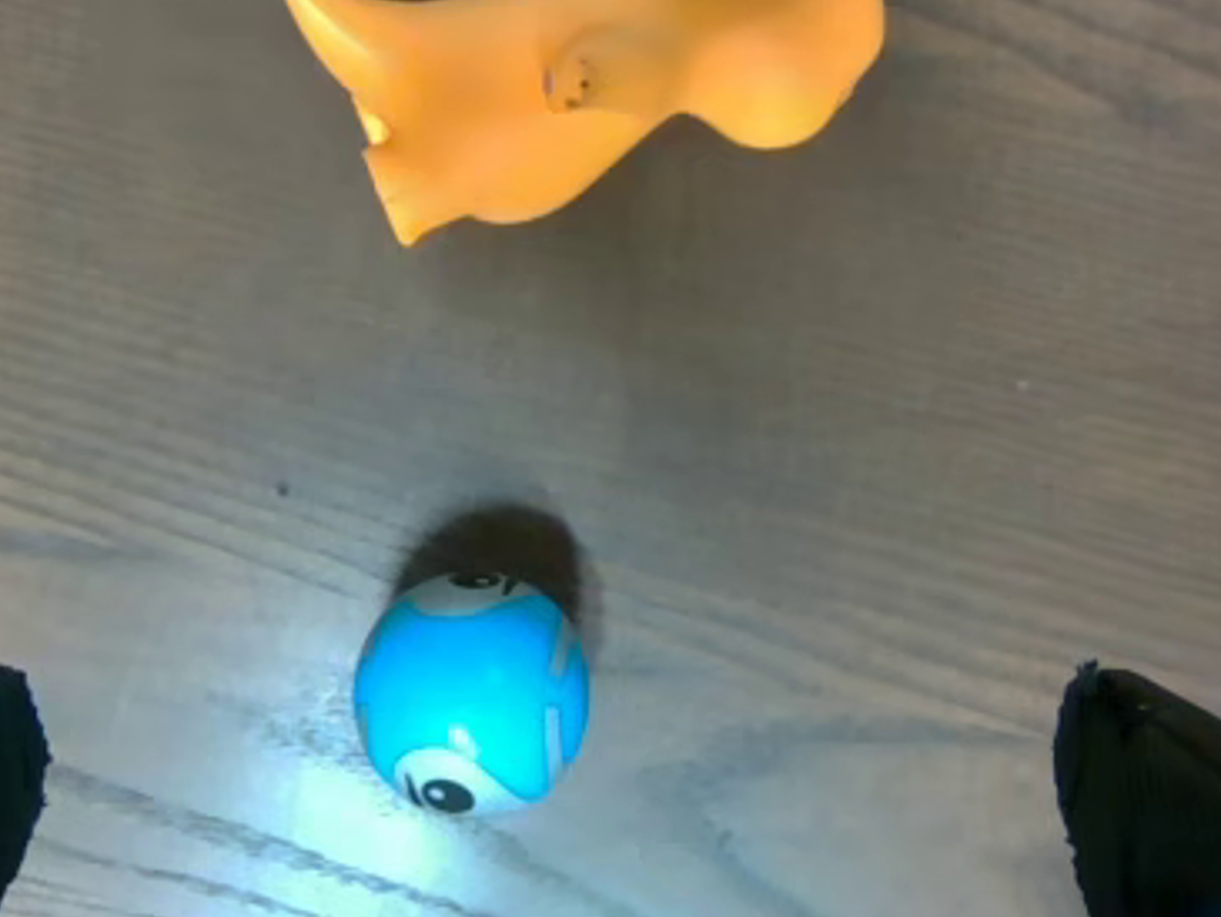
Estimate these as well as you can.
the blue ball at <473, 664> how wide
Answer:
5.6 cm
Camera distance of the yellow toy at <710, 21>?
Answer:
25.7 cm
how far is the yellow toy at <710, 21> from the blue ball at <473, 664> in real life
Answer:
16.1 cm
